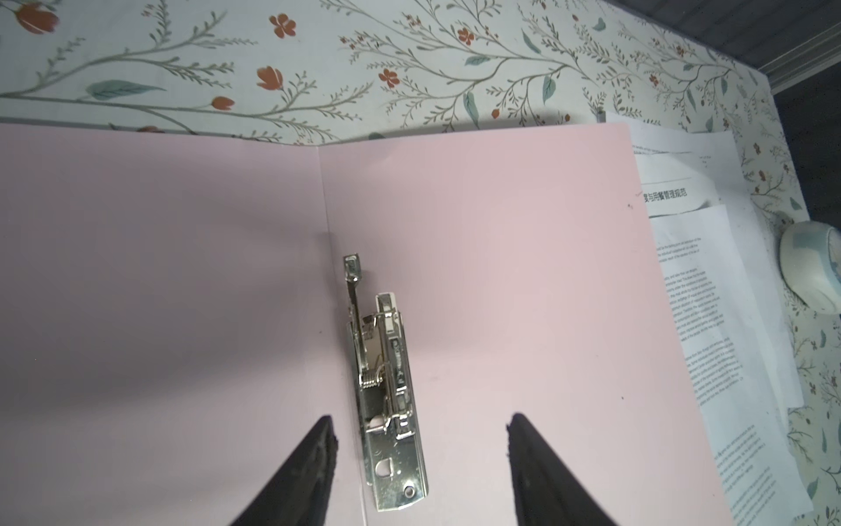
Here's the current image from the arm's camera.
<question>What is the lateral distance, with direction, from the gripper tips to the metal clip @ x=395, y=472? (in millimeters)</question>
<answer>13 mm left.</answer>
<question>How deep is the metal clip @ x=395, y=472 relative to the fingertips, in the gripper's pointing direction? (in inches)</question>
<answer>About 1.5 in.</answer>
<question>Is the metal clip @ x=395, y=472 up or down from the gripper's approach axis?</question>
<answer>Down.</answer>
